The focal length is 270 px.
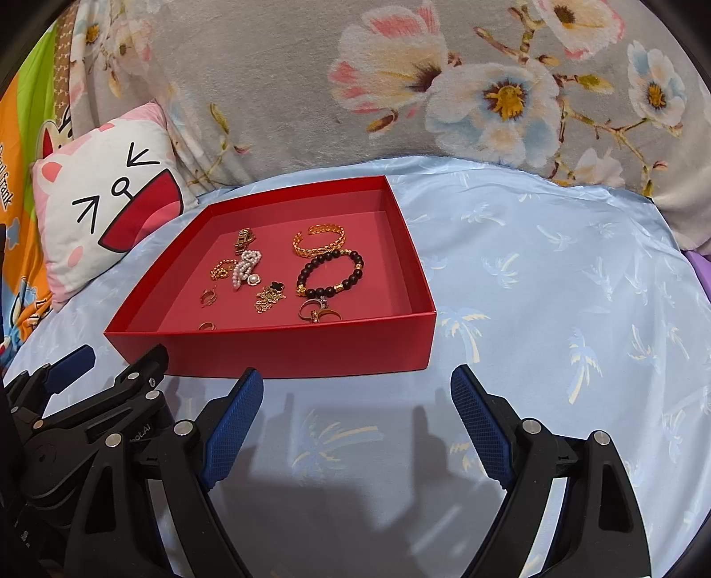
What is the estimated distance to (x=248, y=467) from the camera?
0.122 meters

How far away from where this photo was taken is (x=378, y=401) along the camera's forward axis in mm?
152

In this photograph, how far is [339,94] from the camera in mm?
333

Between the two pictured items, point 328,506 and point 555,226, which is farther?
point 555,226

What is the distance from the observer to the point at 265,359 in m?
0.155

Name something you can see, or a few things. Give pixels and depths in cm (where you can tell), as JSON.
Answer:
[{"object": "gold bangle", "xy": [318, 239]}, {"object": "grey floral blanket", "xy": [445, 89], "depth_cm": 29.6}, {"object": "shallow red box", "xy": [285, 351], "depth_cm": 14.9}, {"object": "gold chain", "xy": [269, 298]}, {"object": "dark bead bracelet", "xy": [330, 272]}]

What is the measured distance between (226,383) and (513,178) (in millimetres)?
439

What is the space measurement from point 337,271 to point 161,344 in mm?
163

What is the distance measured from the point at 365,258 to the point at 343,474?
0.192 meters

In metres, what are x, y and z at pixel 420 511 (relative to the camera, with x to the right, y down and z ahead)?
(0.030, 0.101, 0.100)

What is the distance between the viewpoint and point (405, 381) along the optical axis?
0.160 meters

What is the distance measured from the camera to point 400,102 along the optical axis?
1.077 ft

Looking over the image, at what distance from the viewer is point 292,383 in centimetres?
16.6

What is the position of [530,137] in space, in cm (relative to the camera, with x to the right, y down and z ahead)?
(27.2, -25.4, 31.3)

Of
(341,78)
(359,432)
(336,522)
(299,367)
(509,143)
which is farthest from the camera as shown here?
(509,143)

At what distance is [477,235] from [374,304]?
0.141 metres

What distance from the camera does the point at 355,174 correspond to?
1.300ft

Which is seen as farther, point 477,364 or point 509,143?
point 509,143
